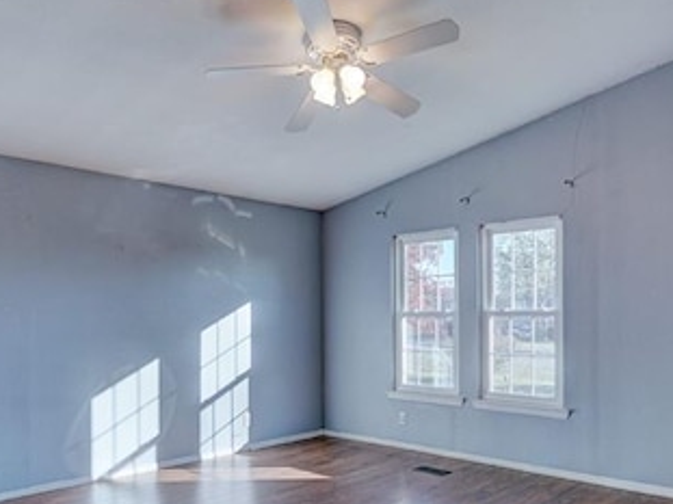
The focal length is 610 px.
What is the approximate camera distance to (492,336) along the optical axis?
5.17 m

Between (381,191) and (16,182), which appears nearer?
(16,182)

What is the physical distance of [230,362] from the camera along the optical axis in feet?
19.1

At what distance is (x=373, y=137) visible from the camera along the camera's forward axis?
195 inches

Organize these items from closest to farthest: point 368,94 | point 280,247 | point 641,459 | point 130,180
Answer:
point 368,94 → point 641,459 → point 130,180 → point 280,247

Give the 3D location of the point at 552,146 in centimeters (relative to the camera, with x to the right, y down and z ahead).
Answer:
(172, -82, 484)

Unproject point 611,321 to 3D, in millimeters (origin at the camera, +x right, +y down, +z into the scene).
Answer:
(2045, 518, 4351)

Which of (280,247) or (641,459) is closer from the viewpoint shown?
(641,459)

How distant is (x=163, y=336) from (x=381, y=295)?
209cm

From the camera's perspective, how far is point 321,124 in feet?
15.2

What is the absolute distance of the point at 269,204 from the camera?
248 inches

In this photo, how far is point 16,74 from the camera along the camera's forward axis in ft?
11.8

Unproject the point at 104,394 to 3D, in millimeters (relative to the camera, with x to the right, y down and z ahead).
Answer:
(-1852, 1173, 4991)

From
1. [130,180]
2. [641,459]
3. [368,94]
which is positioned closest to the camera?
[368,94]

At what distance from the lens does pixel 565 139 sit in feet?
15.6

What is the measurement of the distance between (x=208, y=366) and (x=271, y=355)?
28.3 inches

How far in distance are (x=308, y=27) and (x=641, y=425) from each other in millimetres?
3460

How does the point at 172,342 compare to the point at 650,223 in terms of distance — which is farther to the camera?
the point at 172,342

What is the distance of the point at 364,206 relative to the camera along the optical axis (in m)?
6.32

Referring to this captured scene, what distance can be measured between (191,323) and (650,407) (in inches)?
152

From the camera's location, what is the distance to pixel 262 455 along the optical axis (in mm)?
5625

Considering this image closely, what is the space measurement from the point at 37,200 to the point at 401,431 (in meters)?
3.66

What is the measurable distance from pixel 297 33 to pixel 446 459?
3.67m
